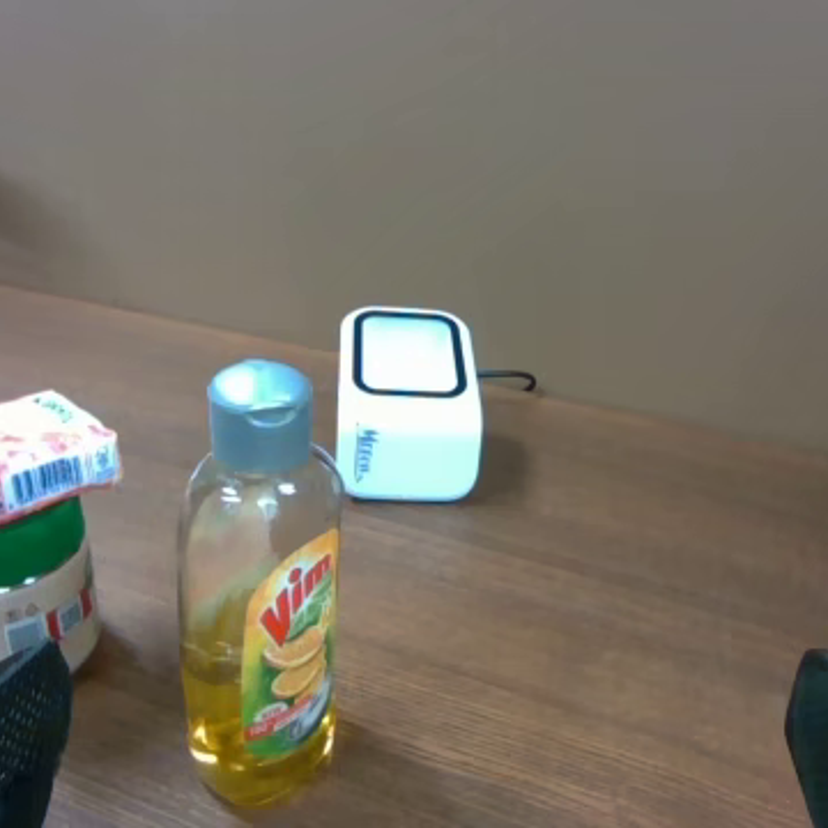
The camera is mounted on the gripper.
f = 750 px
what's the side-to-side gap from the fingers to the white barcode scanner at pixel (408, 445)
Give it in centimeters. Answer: left by 1.5 centimeters
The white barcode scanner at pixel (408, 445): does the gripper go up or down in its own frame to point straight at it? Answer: down
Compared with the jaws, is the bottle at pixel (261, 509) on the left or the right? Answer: left
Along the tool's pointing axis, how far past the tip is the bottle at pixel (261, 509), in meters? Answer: approximately 0.123 meters
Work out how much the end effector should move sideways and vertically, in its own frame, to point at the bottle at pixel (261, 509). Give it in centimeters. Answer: left by 5.2 centimeters, then down by 5.0 centimeters
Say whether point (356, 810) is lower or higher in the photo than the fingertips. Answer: lower
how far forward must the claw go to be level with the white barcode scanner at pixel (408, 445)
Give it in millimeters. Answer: approximately 334 millimeters
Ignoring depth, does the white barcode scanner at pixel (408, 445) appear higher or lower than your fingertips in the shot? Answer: higher
